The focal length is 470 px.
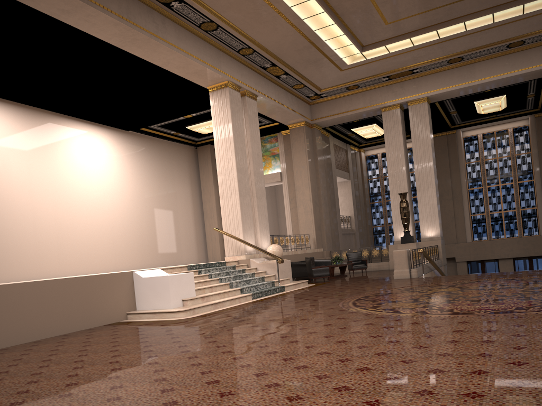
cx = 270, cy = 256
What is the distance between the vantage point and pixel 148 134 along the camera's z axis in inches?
740

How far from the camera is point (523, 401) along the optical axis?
2.76 metres

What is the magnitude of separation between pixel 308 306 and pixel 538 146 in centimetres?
1860

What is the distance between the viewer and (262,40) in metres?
13.7

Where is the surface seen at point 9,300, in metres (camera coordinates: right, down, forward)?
(-4.08, 0.69, 7.28)

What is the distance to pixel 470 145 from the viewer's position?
2363 centimetres

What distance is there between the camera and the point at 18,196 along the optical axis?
544 inches

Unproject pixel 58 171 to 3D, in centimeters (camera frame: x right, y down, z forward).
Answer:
(-689, -276, 1512)

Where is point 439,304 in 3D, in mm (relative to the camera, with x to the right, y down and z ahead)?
(2608, 748, 7214)

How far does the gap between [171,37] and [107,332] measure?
774cm

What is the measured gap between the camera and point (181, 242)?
66.7ft

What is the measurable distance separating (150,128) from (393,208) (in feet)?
33.1

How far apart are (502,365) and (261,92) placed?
13871 millimetres

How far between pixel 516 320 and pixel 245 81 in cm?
1194

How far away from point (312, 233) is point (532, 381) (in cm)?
1617

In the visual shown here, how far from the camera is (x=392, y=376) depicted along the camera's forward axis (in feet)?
11.6

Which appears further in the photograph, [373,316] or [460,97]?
[460,97]

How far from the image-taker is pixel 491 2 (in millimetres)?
12998

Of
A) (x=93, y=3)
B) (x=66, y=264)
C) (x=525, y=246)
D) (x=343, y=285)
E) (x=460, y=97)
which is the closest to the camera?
(x=93, y=3)

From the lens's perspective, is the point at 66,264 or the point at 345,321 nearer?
the point at 345,321

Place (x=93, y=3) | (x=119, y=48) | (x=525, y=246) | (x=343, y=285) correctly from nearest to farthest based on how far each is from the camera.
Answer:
(x=93, y=3) → (x=119, y=48) → (x=343, y=285) → (x=525, y=246)

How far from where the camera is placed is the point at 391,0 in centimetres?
1239

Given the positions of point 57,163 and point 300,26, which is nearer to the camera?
point 300,26
